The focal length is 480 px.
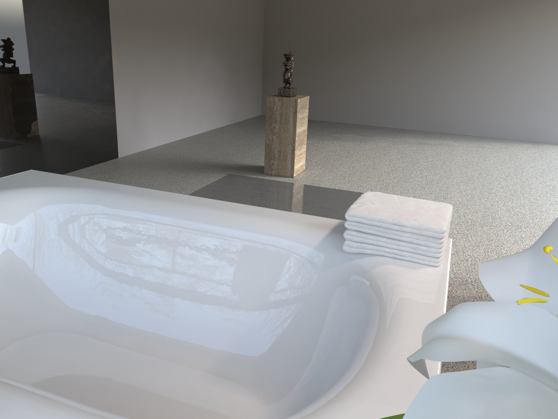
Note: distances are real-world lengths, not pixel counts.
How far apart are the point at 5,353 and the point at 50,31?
288cm

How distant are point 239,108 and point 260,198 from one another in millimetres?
3791

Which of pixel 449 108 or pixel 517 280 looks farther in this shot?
pixel 449 108

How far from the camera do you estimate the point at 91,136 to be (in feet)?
14.3

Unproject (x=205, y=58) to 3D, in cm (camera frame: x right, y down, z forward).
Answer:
(-93, -183, 606)

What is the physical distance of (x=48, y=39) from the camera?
376 cm

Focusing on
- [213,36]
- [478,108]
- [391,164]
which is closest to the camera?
[391,164]

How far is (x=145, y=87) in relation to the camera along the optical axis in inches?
197

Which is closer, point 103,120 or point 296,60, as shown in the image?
point 103,120

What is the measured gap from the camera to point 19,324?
6.18 ft

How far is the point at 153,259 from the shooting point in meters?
1.93

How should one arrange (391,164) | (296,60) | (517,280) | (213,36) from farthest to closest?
(296,60) > (213,36) > (391,164) > (517,280)

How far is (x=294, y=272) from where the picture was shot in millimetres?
1730

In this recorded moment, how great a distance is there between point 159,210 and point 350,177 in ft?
9.11

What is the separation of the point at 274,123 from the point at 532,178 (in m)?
2.59

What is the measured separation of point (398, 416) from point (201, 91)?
20.0ft

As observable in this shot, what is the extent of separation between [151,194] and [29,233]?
0.52 metres

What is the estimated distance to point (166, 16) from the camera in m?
5.16

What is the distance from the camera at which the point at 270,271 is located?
1770mm

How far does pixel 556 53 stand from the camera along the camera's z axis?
20.8 feet

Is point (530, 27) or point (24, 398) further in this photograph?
point (530, 27)

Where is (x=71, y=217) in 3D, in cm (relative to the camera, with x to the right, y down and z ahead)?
(-88, 5, 204)

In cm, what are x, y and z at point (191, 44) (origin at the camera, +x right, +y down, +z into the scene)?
(-103, -189, 571)
